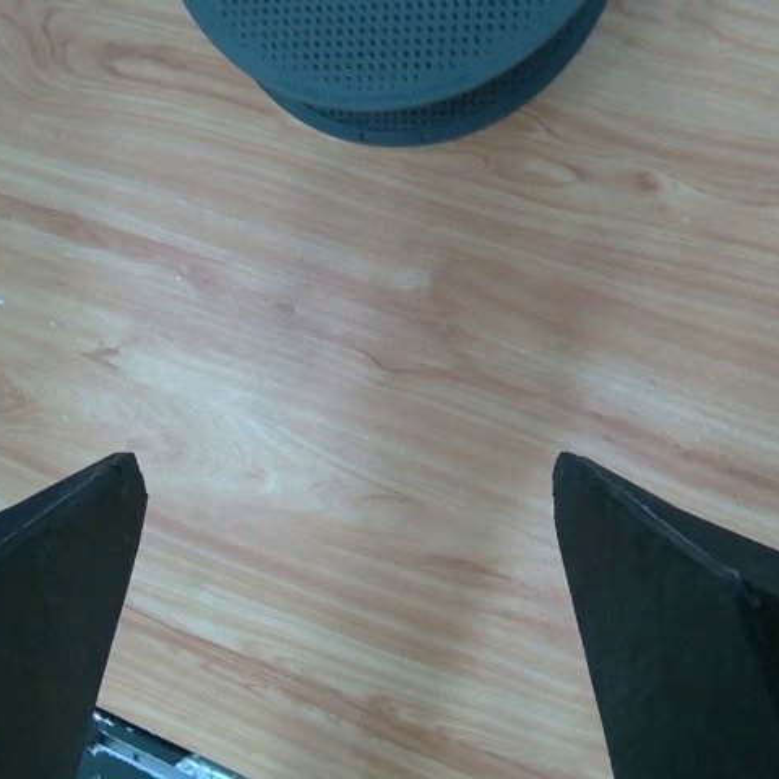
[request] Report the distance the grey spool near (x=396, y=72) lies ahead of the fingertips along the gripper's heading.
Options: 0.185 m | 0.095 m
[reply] 0.185 m
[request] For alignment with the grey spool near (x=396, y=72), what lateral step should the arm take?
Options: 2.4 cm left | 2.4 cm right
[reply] 2.4 cm right
